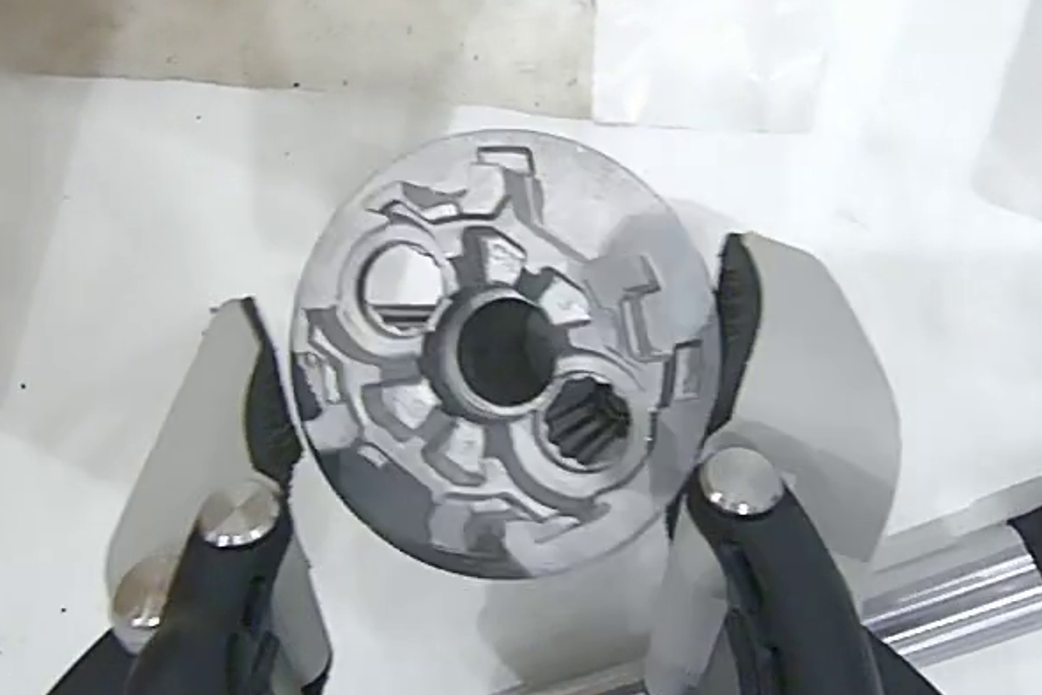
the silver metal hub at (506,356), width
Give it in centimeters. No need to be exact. Just about 5 centimeters.
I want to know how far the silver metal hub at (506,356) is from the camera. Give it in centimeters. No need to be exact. I'd estimate 11 centimeters.
